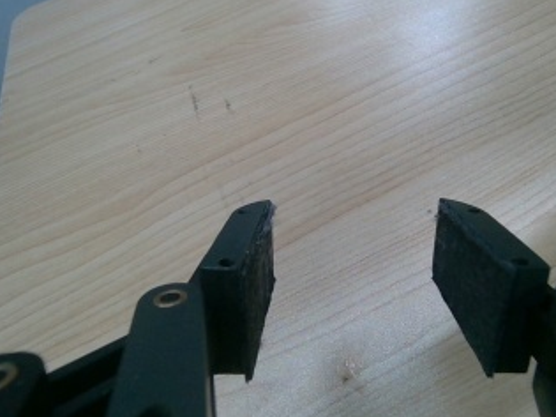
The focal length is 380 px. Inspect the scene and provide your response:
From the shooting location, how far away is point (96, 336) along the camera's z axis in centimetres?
18.6

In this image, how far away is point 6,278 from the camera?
22.4 centimetres

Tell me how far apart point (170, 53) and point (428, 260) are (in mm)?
258

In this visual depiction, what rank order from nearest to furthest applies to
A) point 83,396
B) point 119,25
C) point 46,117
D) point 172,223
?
point 83,396
point 172,223
point 46,117
point 119,25

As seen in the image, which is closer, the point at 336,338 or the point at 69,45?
the point at 336,338

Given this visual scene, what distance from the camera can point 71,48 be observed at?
1.181ft

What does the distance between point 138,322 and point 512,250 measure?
0.07 meters

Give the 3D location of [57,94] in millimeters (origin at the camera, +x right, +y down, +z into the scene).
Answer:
(-174, -91, 322)

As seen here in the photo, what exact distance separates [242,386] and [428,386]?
2.81 inches

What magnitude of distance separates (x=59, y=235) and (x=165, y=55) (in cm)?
16.3

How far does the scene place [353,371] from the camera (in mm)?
144

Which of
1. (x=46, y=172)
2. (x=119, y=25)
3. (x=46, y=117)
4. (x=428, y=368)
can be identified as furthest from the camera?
(x=119, y=25)

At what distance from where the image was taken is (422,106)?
20.9 centimetres

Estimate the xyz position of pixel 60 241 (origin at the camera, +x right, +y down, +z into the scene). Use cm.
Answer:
(-12.2, 1.8, 22.8)

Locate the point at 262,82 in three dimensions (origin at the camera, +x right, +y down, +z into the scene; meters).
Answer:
(-0.010, -0.085, 0.260)

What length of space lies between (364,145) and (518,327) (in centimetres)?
14.7

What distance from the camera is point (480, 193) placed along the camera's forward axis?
0.17 meters

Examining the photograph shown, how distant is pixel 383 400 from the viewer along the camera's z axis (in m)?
0.14

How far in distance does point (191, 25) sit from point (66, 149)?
14.4 cm

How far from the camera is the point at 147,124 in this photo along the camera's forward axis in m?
0.27

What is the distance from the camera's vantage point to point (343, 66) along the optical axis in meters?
0.25

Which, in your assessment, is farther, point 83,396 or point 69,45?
point 69,45

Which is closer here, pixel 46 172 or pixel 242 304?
pixel 242 304
